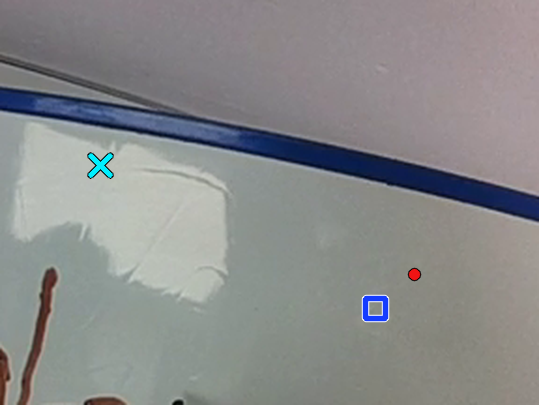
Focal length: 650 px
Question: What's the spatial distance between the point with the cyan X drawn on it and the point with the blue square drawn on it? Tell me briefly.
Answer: Roughly 7.1 cm.

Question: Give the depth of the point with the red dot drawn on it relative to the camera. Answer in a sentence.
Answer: I'd say 14.6 cm.

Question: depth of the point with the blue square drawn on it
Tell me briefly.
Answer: Roughly 14.6 cm.

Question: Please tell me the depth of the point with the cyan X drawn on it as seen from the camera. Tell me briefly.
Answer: Looks like 14.5 cm.

